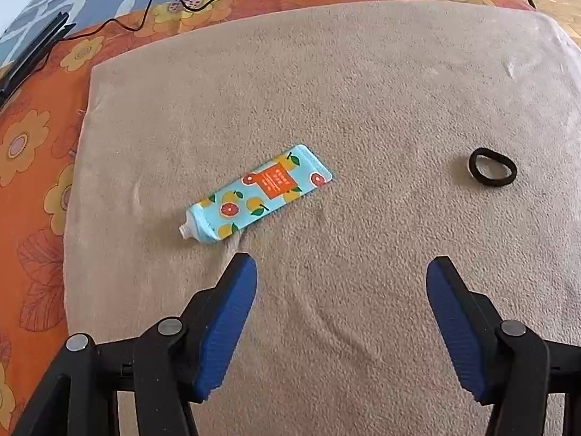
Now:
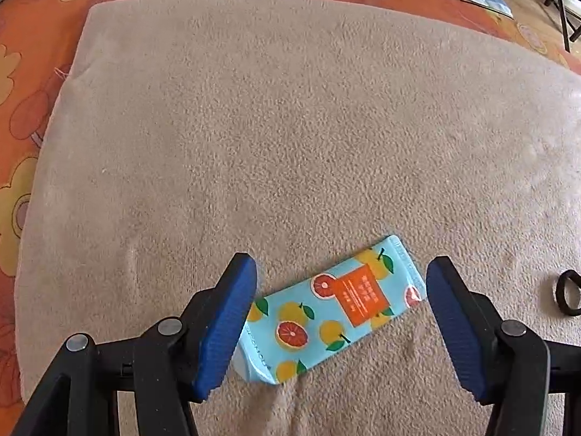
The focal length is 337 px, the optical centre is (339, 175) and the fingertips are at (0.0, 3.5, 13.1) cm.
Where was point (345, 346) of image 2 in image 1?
[266, 214]
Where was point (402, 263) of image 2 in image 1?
[306, 158]
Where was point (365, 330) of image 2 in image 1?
[280, 203]
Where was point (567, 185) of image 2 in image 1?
[475, 89]
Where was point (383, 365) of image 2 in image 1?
[301, 229]
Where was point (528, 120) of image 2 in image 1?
[429, 51]
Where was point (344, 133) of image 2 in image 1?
[263, 94]
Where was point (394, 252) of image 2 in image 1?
[299, 154]
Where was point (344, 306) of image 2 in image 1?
[263, 188]
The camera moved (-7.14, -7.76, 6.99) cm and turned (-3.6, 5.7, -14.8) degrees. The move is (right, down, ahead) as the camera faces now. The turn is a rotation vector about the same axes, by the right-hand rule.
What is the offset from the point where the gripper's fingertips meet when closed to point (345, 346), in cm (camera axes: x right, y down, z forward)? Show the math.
In image 1: (266, 214)
Lens distortion: too large to triangulate
Estimated depth ≈ 13.1 cm
Right of the camera ≈ 0.3 cm
Down from the camera ≈ 7.3 cm
From the fingertips = (right, down, depth) - fingertips = (0.3, 7.3, 13.1) - (0.0, 3.5, 13.1) = (0.3, 3.8, 0.0) cm
Would the fingertips close on that exact spot? no
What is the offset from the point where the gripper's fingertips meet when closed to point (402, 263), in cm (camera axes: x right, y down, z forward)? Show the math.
In image 1: (306, 158)
Lens distortion: small
Corrected for the turn = (306, 158) rotated by (3.6, -5.7, 14.8) degrees = (280, 124)
Shift in y = 124 - 263 = -139 px
Pixels from centre = 124 - 175 = -51 px
Depth = (focal length · move down - pixels from centre · move ahead) / shift = (337 · (-7.76) - (-51) · 6.99) / (-139) = (-2615.12 - (-356.49)) / (-139) = -2258.63 / (-139) = 16.2 cm
Right of the camera ≈ 3.2 cm
Down from the camera ≈ 4.4 cm
From the fingertips = (right, down, depth) - fingertips = (3.2, 4.4, 16.2) - (0.0, 3.5, 13.1) = (3.2, 0.9, 3.1) cm
Would the fingertips close on that exact spot? no
